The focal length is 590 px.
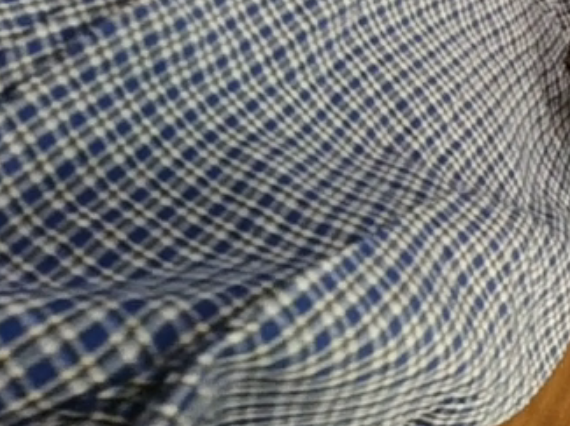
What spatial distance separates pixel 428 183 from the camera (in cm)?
15.8

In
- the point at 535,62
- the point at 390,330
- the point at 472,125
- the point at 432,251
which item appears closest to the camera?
the point at 390,330

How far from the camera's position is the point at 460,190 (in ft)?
0.528

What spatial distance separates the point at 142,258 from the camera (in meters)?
0.120

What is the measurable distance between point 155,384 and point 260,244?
0.161ft

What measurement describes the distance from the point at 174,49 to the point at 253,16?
0.028 meters

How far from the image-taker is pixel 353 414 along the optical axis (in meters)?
0.118

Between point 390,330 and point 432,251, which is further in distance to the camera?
point 432,251

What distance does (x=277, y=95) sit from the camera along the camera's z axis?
0.520ft

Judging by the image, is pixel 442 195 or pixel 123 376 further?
pixel 442 195

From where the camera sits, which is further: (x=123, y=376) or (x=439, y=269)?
(x=439, y=269)

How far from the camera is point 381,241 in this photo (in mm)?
121

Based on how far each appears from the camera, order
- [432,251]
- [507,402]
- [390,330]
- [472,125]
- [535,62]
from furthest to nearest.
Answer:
[535,62] → [472,125] → [507,402] → [432,251] → [390,330]

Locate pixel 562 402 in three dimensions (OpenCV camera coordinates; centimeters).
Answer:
(13.3, 8.9, 25.1)

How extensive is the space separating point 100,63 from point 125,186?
3.0cm

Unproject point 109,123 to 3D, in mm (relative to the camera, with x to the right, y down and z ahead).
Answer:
(-39, -20, 128)

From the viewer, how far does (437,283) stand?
0.409ft

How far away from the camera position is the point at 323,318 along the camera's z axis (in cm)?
10.0

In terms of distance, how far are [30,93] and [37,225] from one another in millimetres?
29

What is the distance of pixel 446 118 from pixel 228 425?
125mm

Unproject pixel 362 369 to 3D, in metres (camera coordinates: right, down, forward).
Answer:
(0.014, 0.029, 0.106)

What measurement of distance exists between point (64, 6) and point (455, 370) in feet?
0.407

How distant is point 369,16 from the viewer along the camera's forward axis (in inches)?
7.13
